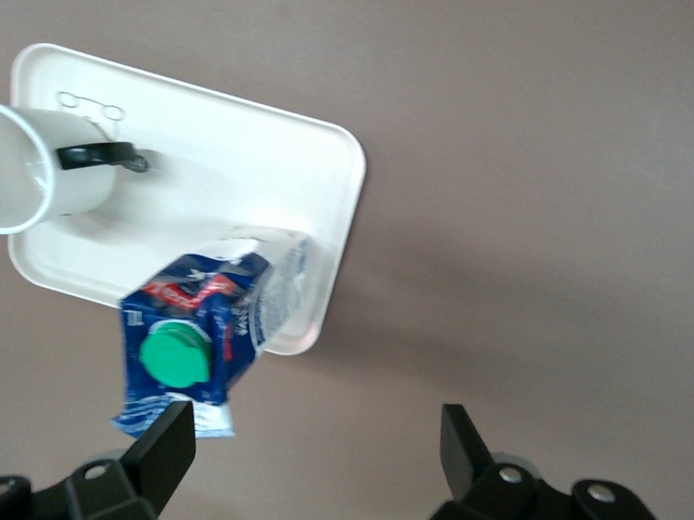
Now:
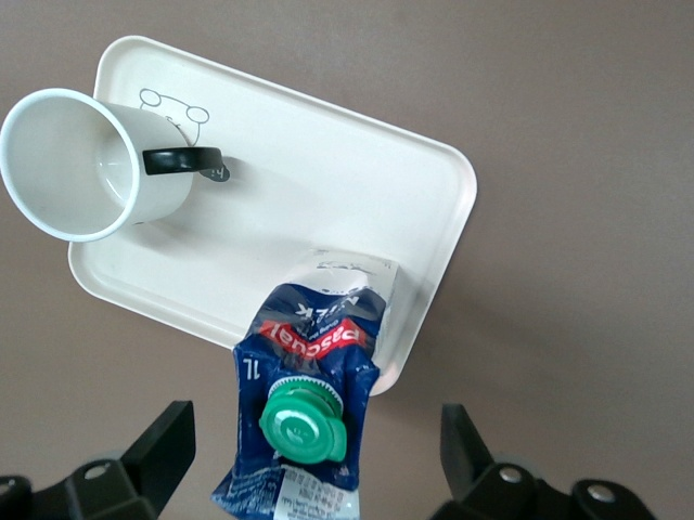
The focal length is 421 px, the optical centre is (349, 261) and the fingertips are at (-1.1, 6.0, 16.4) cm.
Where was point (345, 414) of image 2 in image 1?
[212, 347]
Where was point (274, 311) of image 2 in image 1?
[167, 275]
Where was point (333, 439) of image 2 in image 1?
[196, 364]
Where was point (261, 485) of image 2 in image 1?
[150, 409]
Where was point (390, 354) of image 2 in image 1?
[311, 315]
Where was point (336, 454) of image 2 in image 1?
[201, 376]
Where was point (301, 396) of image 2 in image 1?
[169, 333]
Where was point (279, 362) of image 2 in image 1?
[156, 310]
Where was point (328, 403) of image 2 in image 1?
[191, 338]
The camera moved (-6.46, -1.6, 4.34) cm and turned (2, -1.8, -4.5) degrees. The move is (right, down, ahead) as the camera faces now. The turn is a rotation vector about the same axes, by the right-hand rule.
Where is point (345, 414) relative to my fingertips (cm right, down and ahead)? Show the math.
In image 1: (212, 347)
Lens distortion: small
Corrected for the turn = (212, 347) rotated by (-2, 1.8, 4.5) degrees = (219, 351)
Parallax in x = 219 − 345 = -126 px
Pixels from centre = 219 − 349 = -130 px
Depth = (focal length × move right − pixels from centre × move ahead) / parallax = (421 × (-6.46) − (-130) × 4.34) / (-126) = (-2719.66 − (-564.2)) / (-126) = -2155.46 / (-126) = 17.1 cm
Right of the camera = (x − centre x) × depth / focal length = (345 − 349) × 17.1 / 421 = -0.2 cm
Down from the camera = (y − centre y) × depth / focal length = (414 − 261) × 17.1 / 421 = 6.2 cm
Offset = (right, down, depth) − fingertips = (-0.2, 6.2, 17.1) − (-1.1, 6.0, 16.4) = (0.9, 0.2, 0.7) cm
Would the fingertips close on that exact spot? maybe
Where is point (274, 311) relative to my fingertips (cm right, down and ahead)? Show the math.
In image 1: (167, 275)
Lens distortion: small
Corrected for the turn = (167, 275) rotated by (-2, 1.8, 4.5) degrees = (181, 276)
Parallax in x = 181 − 274 = -93 px
Pixels from centre = 181 − 349 = -168 px
Depth = (focal length × move right − pixels from centre × move ahead) / parallax = (421 × (-6.46) − (-168) × 4.34) / (-93) = (-2719.66 − (-729.12)) / (-93) = -1990.54 / (-93) = 21.4 cm
Right of the camera = (x − centre x) × depth / focal length = (274 − 349) × 21.4 / 421 = -3.8 cm
Down from the camera = (y − centre y) × depth / focal length = (311 − 261) × 21.4 / 421 = 2.5 cm
Offset = (right, down, depth) − fingertips = (-3.8, 2.5, 21.4) − (-1.1, 6.0, 16.4) = (-2.7, -3.5, 5.0) cm
Would the fingertips close on that exact spot? no
